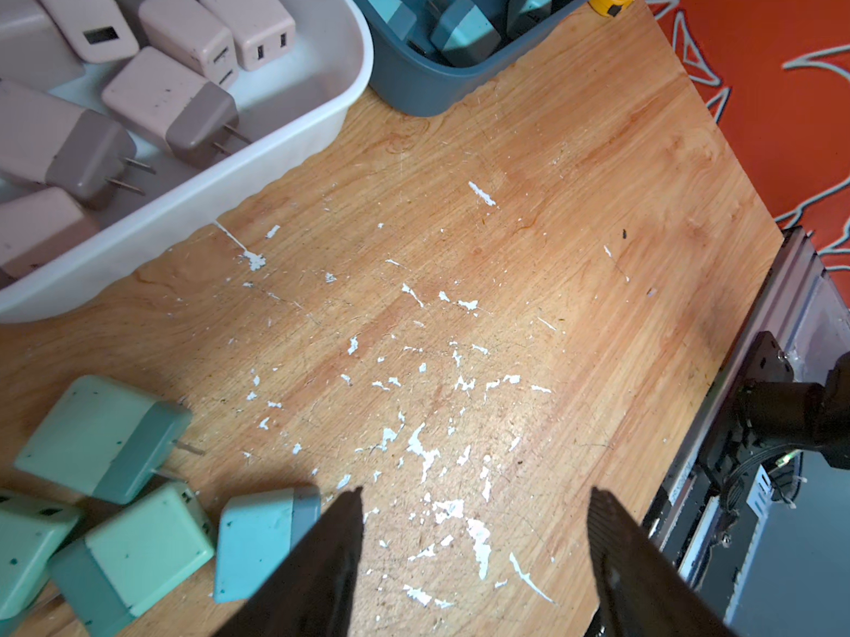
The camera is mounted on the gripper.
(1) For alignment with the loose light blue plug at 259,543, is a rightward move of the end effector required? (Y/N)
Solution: N.
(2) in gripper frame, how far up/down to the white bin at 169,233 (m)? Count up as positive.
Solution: 0.033
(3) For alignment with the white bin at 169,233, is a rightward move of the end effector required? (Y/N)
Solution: N.
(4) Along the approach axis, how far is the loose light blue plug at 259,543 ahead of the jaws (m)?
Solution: 0.049
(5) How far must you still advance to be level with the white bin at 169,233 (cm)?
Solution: 11.7
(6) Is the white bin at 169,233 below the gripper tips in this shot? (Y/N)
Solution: N.
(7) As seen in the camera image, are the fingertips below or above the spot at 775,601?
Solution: Above.
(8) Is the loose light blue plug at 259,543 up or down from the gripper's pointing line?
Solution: down
